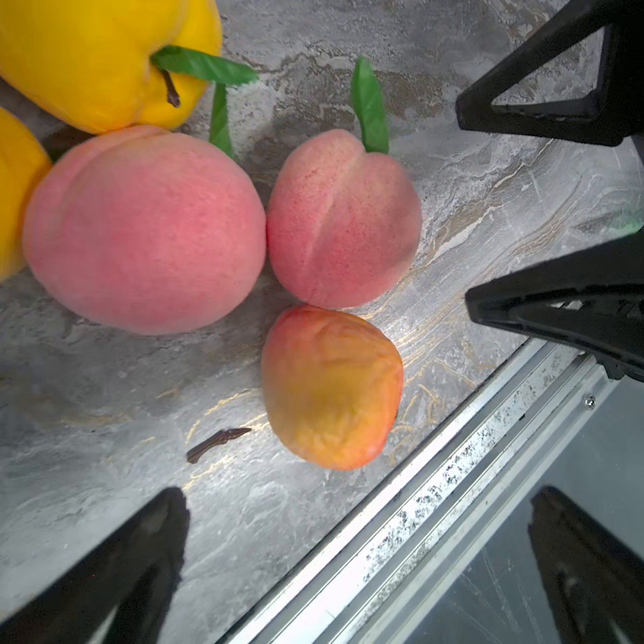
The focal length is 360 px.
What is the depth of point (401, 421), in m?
0.234
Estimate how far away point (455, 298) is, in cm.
25.0
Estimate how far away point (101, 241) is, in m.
0.117
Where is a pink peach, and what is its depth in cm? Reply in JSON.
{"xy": [343, 217], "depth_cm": 14.5}
